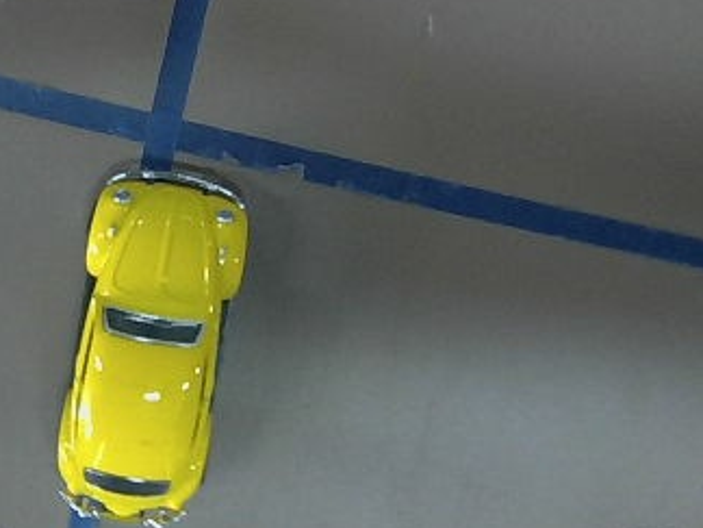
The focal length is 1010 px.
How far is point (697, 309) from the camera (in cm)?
30.9
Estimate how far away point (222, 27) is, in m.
0.29
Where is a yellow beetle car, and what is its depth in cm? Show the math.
Location: (168, 231)
Endpoints: (123, 518), (179, 170)
Span in the image = sqrt((179 - 123)^2 + (518 - 170)^2) = 352 px
Real span ≈ 10.0 cm
Distance = focal length * real span / span in the image = 1010 * 10.0 / 352 = 28.7 cm
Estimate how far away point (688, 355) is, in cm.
31.1
